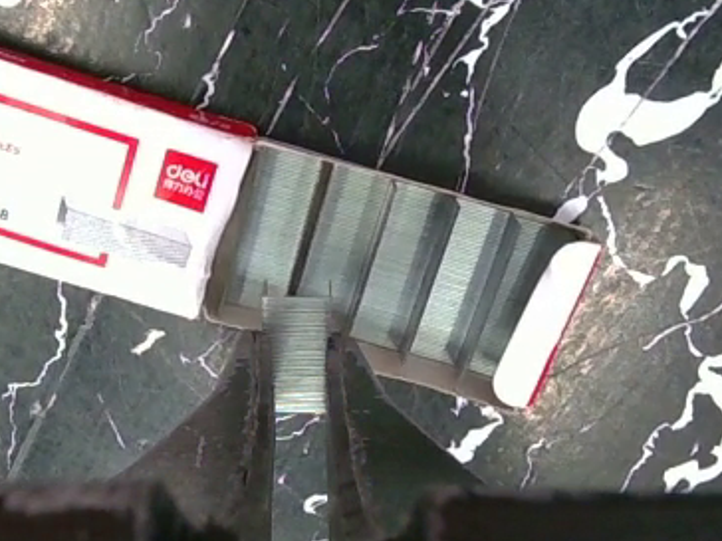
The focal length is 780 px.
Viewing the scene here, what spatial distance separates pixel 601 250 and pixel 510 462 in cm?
5.6

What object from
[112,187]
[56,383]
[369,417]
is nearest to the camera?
[369,417]

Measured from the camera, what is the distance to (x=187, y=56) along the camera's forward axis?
149mm

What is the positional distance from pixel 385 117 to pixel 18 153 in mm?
70

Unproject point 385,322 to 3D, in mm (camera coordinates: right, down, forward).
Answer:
(5, 11, 164)

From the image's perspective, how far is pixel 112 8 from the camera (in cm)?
14.6

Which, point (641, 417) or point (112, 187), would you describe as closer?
point (112, 187)

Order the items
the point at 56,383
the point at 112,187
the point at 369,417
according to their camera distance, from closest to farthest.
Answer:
the point at 369,417, the point at 112,187, the point at 56,383

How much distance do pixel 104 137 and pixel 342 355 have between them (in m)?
0.06

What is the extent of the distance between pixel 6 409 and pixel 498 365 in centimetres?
11.1

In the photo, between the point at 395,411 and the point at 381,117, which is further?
the point at 381,117

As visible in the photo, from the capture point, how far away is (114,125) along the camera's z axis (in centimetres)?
14.0

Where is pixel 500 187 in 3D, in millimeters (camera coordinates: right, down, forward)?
(28, -17, 159)

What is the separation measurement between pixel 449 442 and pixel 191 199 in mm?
81

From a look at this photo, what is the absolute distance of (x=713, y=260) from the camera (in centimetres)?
16.5

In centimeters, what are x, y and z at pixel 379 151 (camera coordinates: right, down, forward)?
(0.4, -2.4, 15.6)

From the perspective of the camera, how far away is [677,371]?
0.17 m

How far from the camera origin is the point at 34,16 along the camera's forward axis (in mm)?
146

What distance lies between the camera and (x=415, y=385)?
17.4cm

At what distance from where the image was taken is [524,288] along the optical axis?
16.2cm

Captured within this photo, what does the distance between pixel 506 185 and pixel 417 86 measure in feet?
0.09

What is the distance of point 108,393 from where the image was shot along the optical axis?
0.17 metres

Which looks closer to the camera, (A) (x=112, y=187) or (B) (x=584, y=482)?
(A) (x=112, y=187)
